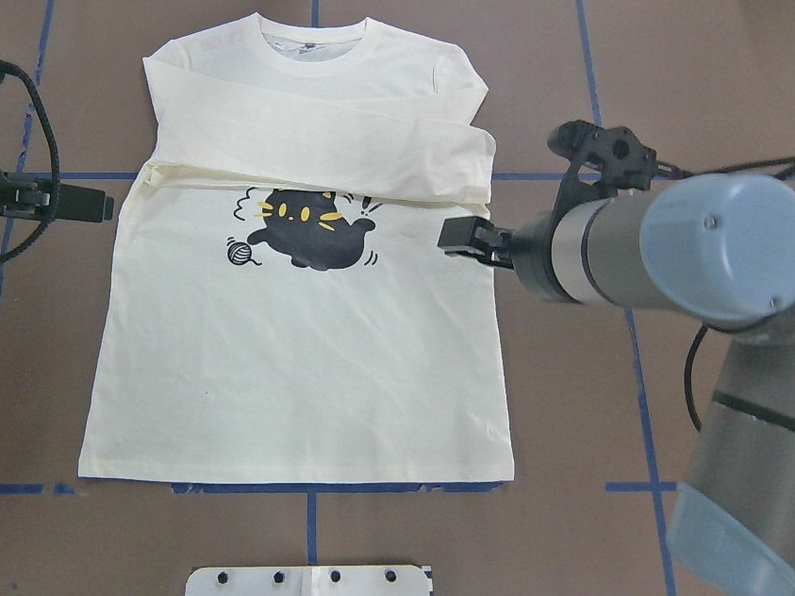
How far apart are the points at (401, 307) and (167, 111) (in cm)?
41.3
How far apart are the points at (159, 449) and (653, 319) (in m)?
0.624
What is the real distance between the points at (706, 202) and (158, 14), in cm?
85.5
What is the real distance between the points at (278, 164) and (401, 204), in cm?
17.5
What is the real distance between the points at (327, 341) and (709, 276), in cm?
52.2
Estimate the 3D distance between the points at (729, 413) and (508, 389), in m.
0.395
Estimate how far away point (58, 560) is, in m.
0.728
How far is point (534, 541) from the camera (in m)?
0.738
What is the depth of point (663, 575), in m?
0.730
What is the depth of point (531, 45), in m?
0.980
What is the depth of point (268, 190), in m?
0.890
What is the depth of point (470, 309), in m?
0.831
